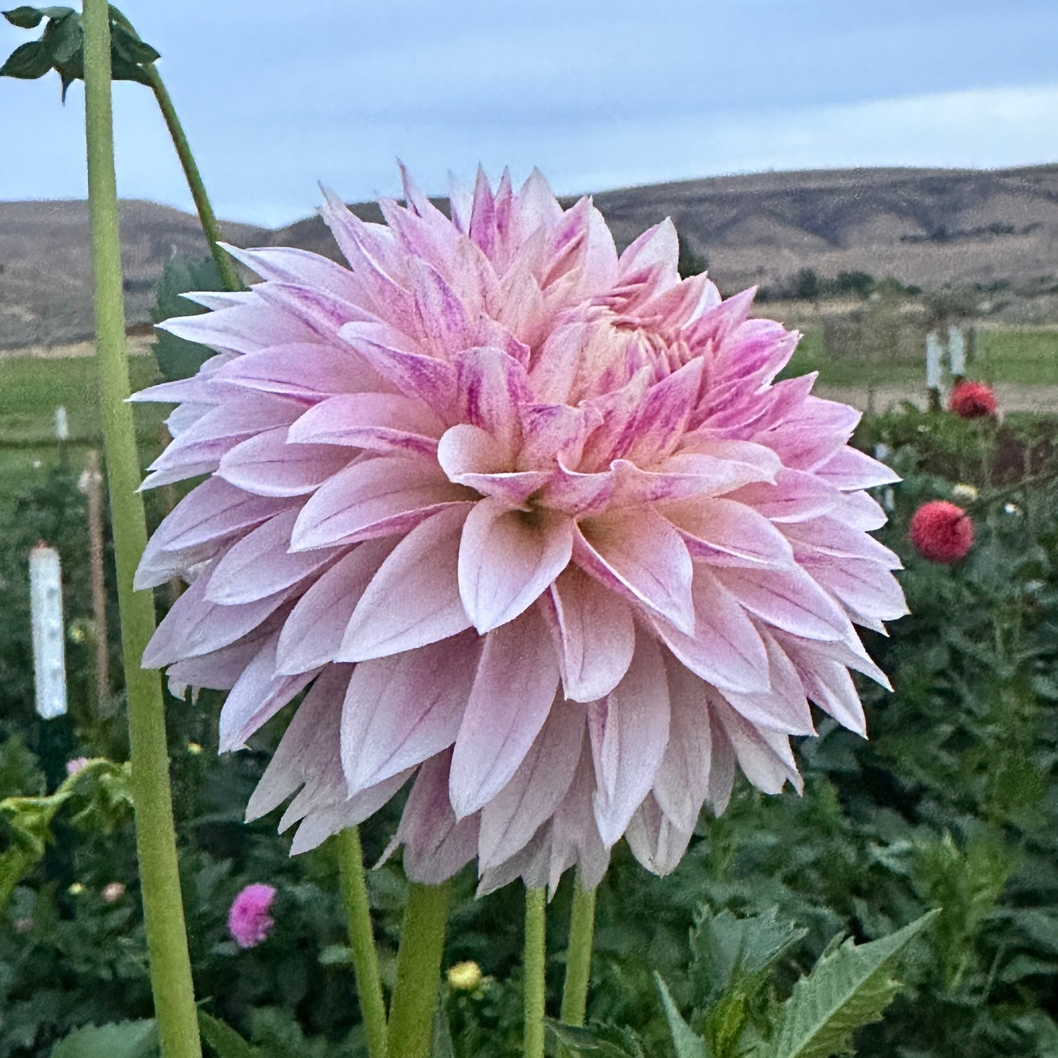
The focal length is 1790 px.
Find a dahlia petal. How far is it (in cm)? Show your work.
Location: (629, 739)
Opposite edges: (608, 846), (649, 639)
Apparent span = sqrt((649 - 608)^2 + (846 - 639)^2) = 211 px
True span ≈ 5.6 cm
Depth = focal length * true span / apparent span = 1790 * 5.6 / 211 = 47.5 cm
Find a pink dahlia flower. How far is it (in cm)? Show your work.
Location: (512, 537)
Opposite edges: (152, 389), (882, 680)
Apparent span = sqrt((882 - 152)^2 + (680 - 389)^2) = 786 px
True span ≈ 21.5 cm
Depth = focal length * true span / apparent span = 1790 * 21.5 / 786 = 49.0 cm
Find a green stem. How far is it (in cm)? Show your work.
Location: (195, 182)
Opposite edges: (152, 64), (233, 288)
Apparent span = sqrt((233 - 152)^2 + (288 - 64)^2) = 238 px
True span ≈ 7.8 cm
Depth = focal length * true span / apparent span = 1790 * 7.8 / 238 = 58.7 cm
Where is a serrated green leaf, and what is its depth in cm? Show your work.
Location: (179, 306)
Opposite edges: (171, 381), (188, 261)
Apparent span = sqrt((188 - 171)^2 + (381 - 261)^2) = 121 px
True span ≈ 4.6 cm
Depth = focal length * true span / apparent span = 1790 * 4.6 / 121 = 68.0 cm
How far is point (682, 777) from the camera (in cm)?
49.1
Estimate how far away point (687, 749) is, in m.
0.493
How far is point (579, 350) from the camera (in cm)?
48.6
